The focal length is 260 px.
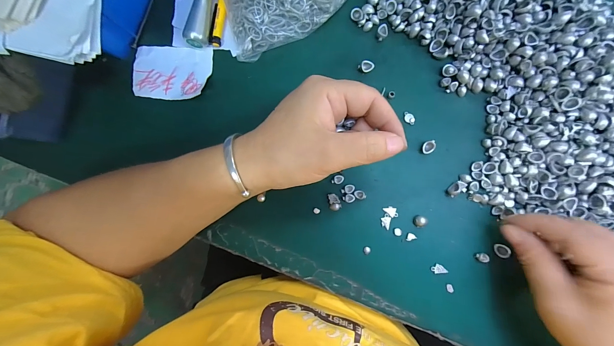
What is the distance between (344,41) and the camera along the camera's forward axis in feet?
0.819

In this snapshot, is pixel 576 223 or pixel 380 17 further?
pixel 380 17

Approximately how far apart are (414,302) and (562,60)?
0.779 feet

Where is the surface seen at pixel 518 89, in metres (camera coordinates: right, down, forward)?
(0.186, -0.073, 0.232)

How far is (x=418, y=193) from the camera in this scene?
24.2cm

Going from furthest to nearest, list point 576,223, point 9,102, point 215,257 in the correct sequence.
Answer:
point 215,257, point 9,102, point 576,223

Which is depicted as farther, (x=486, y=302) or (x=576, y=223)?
(x=486, y=302)

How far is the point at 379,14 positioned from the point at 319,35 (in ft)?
0.192

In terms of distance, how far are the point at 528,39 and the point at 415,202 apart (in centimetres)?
16.5

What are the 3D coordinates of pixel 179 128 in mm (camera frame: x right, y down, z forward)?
(-124, -43, 257)

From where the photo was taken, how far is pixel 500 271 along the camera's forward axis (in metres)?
0.236

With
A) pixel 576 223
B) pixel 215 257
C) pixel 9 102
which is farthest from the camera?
pixel 215 257

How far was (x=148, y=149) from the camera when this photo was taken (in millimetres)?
259

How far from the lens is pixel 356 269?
24.2 cm

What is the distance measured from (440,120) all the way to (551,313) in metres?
0.163

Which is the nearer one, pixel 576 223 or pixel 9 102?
pixel 576 223

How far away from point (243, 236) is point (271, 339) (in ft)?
0.330

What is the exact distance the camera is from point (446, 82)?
0.240 m

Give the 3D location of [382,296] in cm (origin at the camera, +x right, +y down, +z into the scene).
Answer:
(6.8, 11.2, 23.9)

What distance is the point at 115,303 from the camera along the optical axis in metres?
0.176

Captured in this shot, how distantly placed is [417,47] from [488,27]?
2.32 inches

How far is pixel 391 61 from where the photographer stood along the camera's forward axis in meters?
0.248

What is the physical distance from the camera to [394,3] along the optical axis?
24.3 cm
